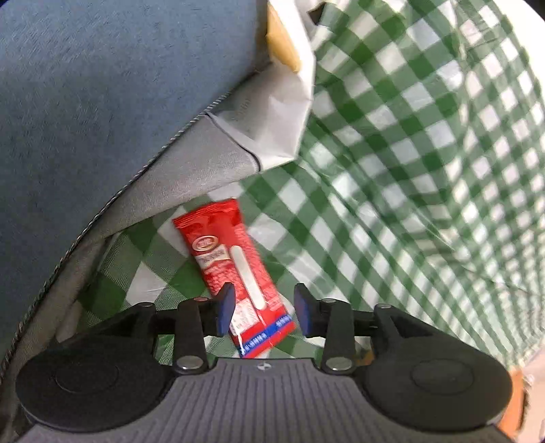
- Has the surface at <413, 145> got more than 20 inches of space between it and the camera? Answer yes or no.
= No
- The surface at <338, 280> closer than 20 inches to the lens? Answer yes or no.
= Yes
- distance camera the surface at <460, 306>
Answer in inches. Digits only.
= 17.4
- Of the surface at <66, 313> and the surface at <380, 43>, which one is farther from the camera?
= surface at <380, 43>
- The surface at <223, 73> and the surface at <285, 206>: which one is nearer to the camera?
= surface at <223, 73>
